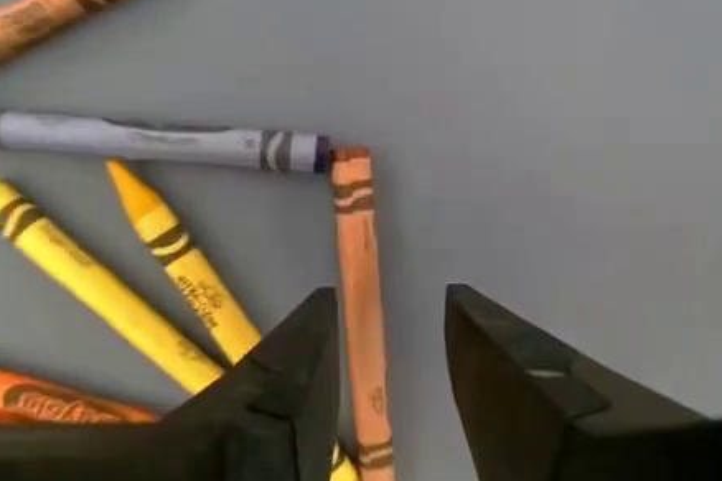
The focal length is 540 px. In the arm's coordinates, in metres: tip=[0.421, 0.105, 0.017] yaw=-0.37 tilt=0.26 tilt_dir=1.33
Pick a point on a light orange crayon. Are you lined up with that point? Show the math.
Light orange crayon: at (356, 279)
Going straight down, the gripper lands at: (389, 315)
Offset right in the picture ≈ -0.007 m
Offset up in the picture ≈ 0.008 m
Picture right, in the arm's axes = (cos(yaw), sin(yaw)) = (cos(-0.37), sin(-0.37)) = (0.932, -0.362)
Picture up, in the arm's axes = (-sin(yaw), cos(yaw)) = (0.362, 0.932)
Move = offset right × picture right + offset up × picture up = -0.007 × (0.932, -0.362) + 0.008 × (0.362, 0.932) = (-0.004, 0.010) m
Goal = tip + move = (0.421, 0.105) + (-0.004, 0.010) = (0.417, 0.115) m
Distance to move = √((-0.004)² + 0.010²) = 0.011 m
Lined up (within 0.02 m)? 0.011 < 0.02, so yes
